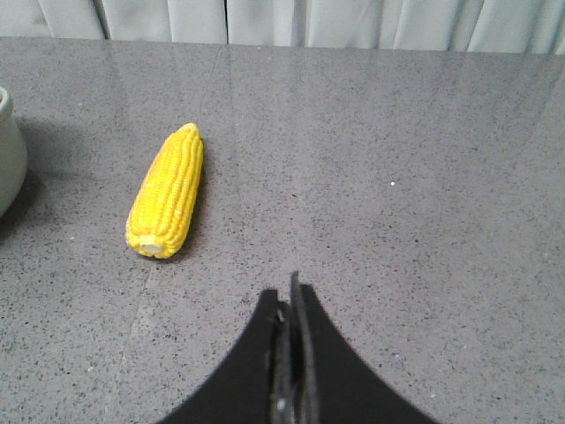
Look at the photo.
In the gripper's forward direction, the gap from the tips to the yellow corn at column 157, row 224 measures 22.8 cm.
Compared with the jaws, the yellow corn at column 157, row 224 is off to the left.
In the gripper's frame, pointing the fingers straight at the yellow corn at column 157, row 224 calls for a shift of 10.5 cm left and 7.2 cm down.
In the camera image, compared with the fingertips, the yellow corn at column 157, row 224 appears higher.
